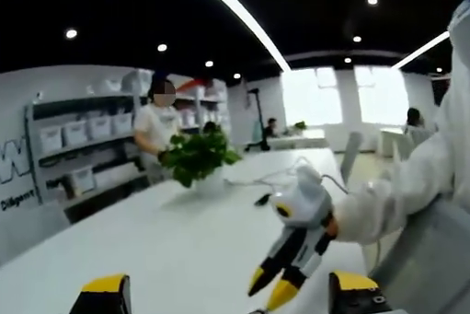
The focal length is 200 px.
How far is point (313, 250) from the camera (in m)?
0.229
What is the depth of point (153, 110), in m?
1.472
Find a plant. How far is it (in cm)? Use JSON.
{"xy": [196, 155], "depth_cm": 80.8}
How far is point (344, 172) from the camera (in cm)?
100.8
